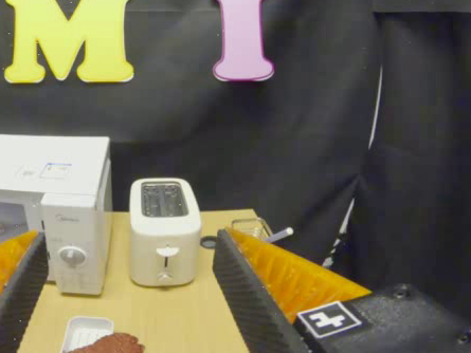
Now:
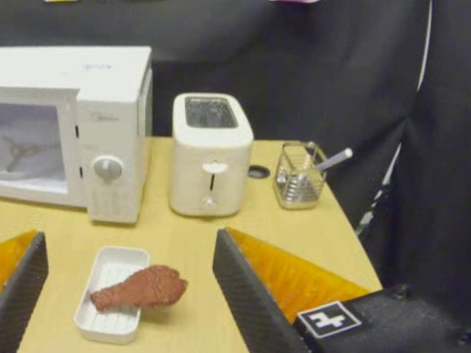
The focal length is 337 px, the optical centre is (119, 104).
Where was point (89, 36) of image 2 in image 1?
[51, 118]
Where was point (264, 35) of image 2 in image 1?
[217, 113]
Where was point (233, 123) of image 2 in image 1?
[184, 209]
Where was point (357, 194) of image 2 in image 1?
[314, 245]
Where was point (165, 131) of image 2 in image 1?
[124, 210]
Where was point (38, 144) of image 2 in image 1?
[8, 223]
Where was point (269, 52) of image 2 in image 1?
[221, 127]
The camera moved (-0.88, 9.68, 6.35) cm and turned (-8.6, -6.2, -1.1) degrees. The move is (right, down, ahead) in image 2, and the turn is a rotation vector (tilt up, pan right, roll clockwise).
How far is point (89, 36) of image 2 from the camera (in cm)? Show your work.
Same point in image 1: (51, 118)
Lens distortion: too large to triangulate
Depth: about 87.7 cm
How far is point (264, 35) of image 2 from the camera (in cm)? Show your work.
Same point in image 1: (217, 113)
Lens distortion: too large to triangulate
Depth: about 78.2 cm
